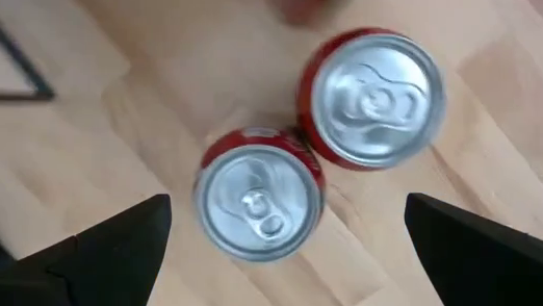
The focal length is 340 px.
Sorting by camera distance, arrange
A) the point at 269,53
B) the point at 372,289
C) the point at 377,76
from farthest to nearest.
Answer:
the point at 372,289 → the point at 269,53 → the point at 377,76

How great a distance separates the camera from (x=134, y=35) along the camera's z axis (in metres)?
0.256

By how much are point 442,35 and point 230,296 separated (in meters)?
0.269

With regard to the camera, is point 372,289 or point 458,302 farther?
point 372,289

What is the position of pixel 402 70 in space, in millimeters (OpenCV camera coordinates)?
(55, -35, 144)

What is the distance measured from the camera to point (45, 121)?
26.8 centimetres

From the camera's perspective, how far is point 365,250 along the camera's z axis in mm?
279

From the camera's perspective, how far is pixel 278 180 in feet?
0.477

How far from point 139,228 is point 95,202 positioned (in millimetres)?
228

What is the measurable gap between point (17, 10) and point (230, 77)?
7.00 inches

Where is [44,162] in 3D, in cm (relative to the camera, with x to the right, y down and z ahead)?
(-19.1, 0.8, 27.3)

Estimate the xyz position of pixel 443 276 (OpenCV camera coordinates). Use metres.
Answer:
(0.045, 0.033, 0.090)

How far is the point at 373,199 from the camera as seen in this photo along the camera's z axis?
0.273 meters

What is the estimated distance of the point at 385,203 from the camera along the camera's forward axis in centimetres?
27.3

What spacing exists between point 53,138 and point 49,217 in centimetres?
6.8

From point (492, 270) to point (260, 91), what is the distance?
8.22 inches

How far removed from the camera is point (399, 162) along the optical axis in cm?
15.2

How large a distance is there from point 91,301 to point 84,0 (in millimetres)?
262

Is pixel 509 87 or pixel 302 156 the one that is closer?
pixel 302 156

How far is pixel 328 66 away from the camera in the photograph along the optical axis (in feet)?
0.468

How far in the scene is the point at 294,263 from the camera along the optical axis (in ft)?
0.926

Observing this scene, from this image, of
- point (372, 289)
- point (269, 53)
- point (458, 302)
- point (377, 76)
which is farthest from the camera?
point (372, 289)

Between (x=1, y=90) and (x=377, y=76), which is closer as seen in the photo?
(x=377, y=76)
